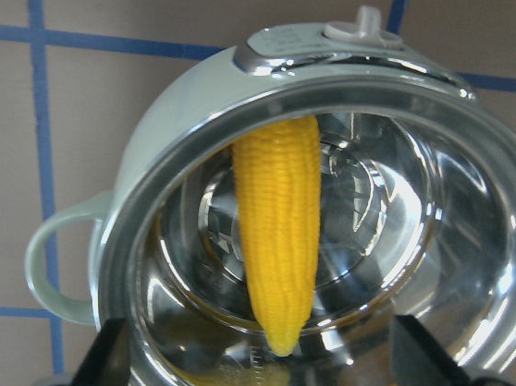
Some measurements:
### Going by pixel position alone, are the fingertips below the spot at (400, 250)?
Yes.

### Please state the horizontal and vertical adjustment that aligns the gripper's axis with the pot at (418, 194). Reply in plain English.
Move the gripper 11.2 cm to the right and 3.2 cm up.

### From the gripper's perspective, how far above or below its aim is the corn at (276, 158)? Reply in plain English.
Nudge it 5.8 cm up.

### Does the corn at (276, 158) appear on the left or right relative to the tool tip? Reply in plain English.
I'm going with right.

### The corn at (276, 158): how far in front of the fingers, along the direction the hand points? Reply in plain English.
7.0 cm.

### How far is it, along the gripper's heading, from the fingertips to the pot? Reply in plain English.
11.5 cm forward.

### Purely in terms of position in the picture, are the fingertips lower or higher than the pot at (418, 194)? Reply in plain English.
The fingertips are lower in the picture.

